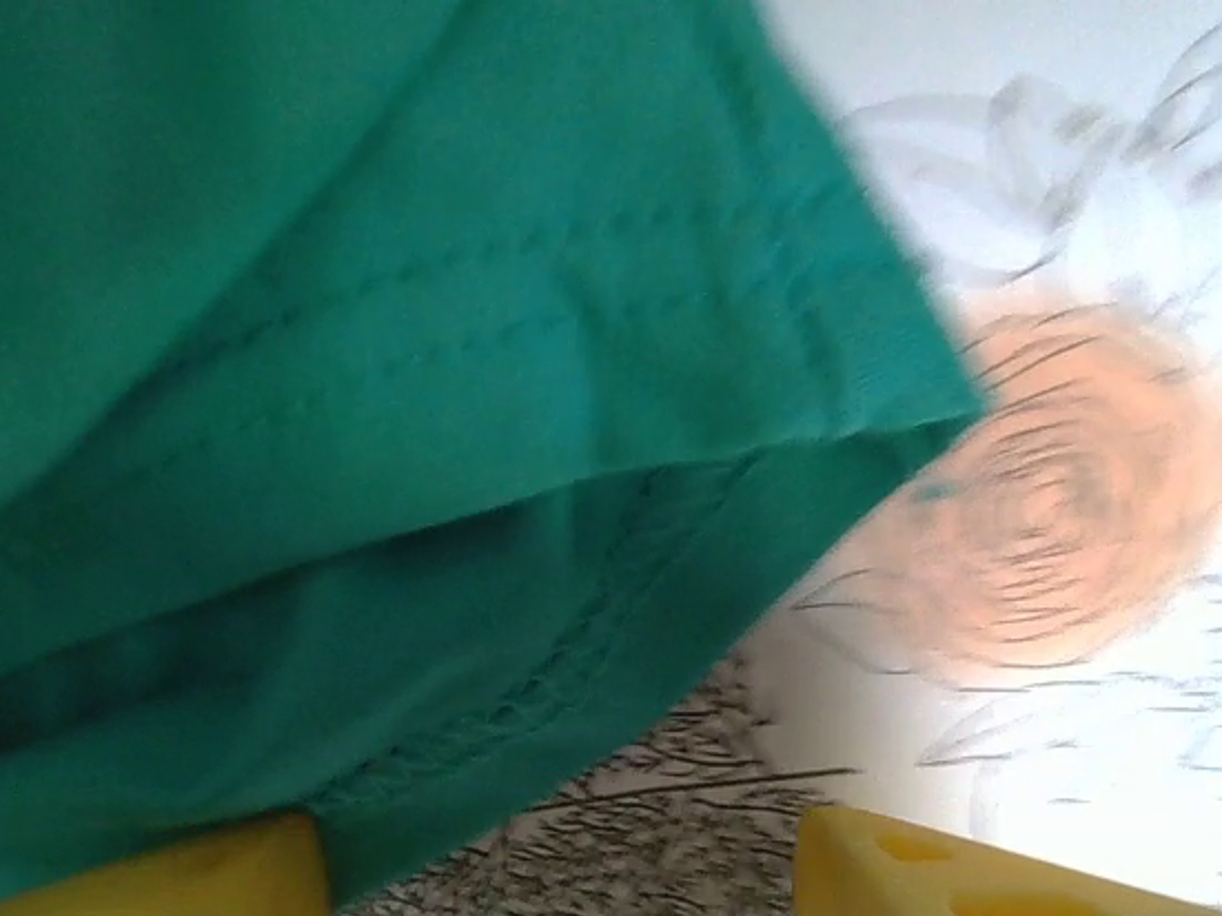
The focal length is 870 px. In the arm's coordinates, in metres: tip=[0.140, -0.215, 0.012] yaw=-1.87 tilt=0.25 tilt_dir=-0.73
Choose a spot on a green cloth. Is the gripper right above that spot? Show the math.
Green cloth: at (342, 393)
Spot straight below the gripper: (555, 843)
Error right in the picture ~ -0.018 m
Error up in the picture ~ 0.050 m
Picture right, in the arm's axes = (cos(yaw), sin(yaw)) = (cos(-1.87), sin(-1.87)) = (-0.295, -0.956)
Picture up, in the arm's axes = (-sin(yaw), cos(yaw)) = (0.956, -0.295)
Move = error right * picture right + error up * picture up = -0.018 * (-0.295, -0.956) + 0.050 * (0.956, -0.295) = (0.053, 0.002) m
New position = tip + move = (0.140, -0.215) + (0.053, 0.002) = (0.193, -0.213) m
Length of the move = sqrt(0.053**2 + 0.002**2) = 0.053 m
Lined up (within 0.02 m)? 0.053 >= 0.02, so no
